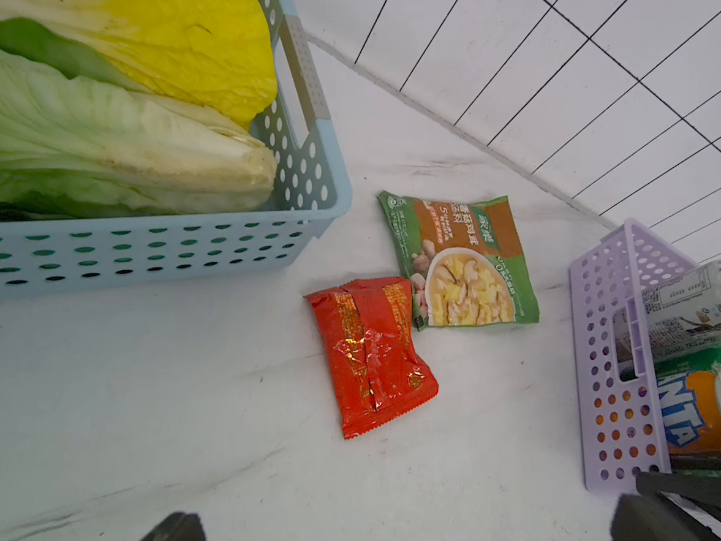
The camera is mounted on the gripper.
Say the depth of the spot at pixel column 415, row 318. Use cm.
33.4cm
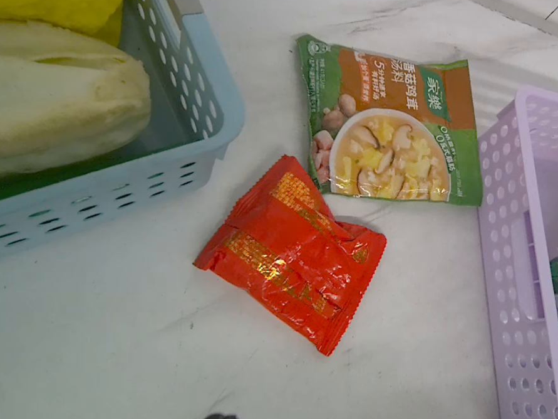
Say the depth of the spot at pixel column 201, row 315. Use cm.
27.9cm
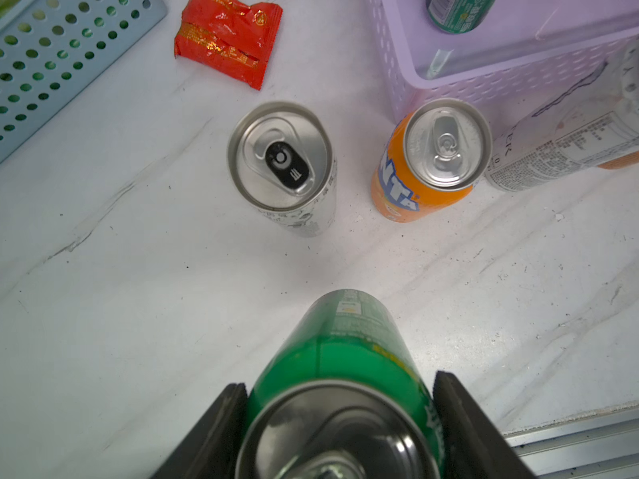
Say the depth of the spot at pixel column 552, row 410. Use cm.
26.6cm
